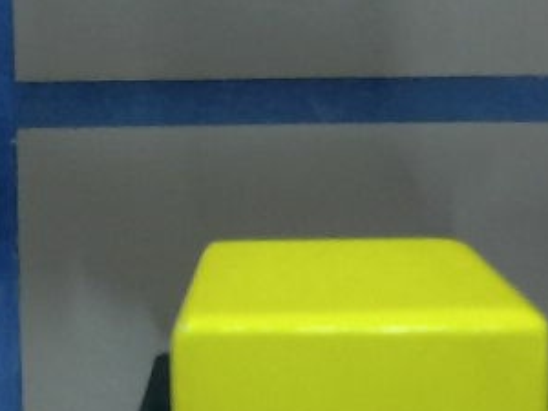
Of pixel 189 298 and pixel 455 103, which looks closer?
pixel 189 298

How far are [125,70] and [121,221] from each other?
33 mm

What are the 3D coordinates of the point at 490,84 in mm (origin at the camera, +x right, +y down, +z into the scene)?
(47, -26, 186)

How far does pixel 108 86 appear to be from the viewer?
18.2 cm

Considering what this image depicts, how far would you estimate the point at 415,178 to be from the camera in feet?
0.620

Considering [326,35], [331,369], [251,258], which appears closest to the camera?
[331,369]

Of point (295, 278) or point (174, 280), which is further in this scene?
point (174, 280)

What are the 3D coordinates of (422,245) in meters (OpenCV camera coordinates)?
(0.028, 0.008, 0.165)

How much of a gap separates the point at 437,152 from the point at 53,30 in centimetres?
8.7

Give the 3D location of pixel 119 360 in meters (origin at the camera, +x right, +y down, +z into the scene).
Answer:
(-0.034, 0.034, 0.193)

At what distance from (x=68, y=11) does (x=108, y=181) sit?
37 mm

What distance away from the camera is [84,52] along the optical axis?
0.180 m

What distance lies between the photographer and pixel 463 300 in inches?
5.14

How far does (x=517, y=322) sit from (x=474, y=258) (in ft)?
0.108

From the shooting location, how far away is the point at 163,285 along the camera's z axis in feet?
0.624

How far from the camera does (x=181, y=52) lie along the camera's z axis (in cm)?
18.1

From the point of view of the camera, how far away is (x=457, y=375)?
0.410 ft

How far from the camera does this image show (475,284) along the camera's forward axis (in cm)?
14.0

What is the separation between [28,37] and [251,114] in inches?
1.97

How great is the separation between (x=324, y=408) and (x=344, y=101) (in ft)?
0.260

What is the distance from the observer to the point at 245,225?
189 millimetres

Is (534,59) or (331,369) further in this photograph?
(534,59)

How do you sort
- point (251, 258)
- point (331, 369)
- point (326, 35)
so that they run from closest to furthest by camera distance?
point (331, 369) → point (251, 258) → point (326, 35)
